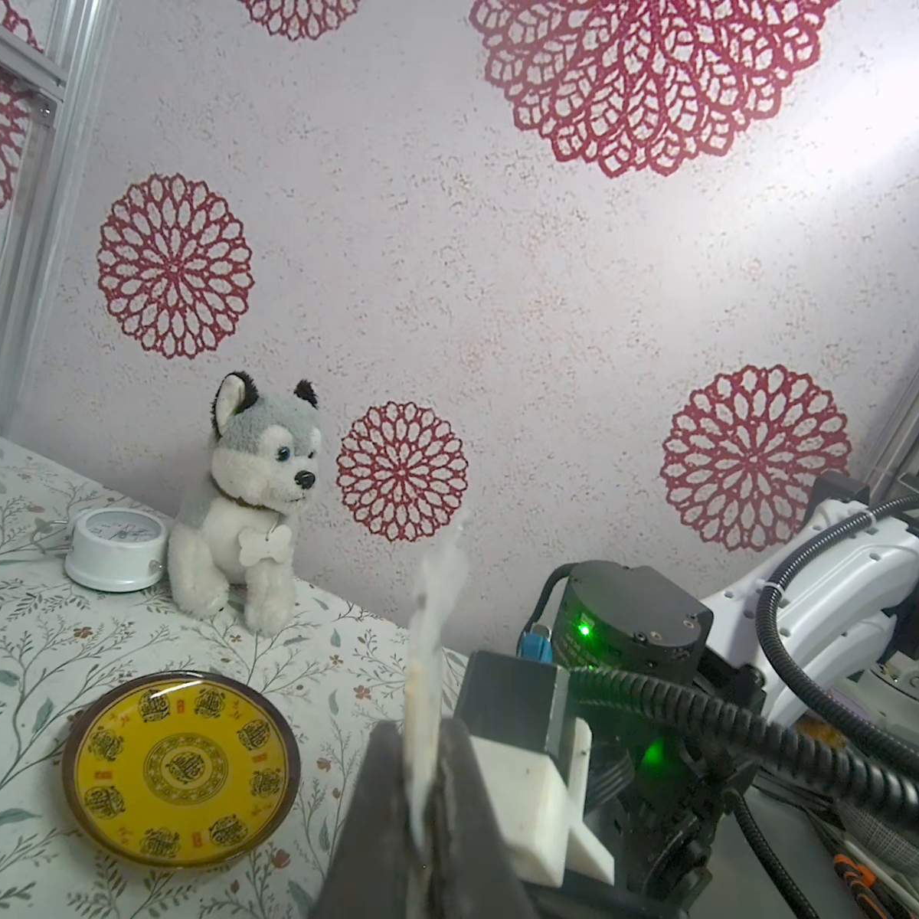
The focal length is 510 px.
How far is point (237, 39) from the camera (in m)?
0.63
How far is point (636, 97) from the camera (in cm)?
57.5
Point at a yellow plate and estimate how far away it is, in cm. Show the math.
Location: (183, 751)
Edge pixels: (180, 672), (180, 867)
Apparent size = 867 - 672 = 195 px
Real size: about 13.8 cm
Depth = focal length * real size / apparent size = 510 * 13.8 / 195 = 36.1 cm
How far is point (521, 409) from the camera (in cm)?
64.0
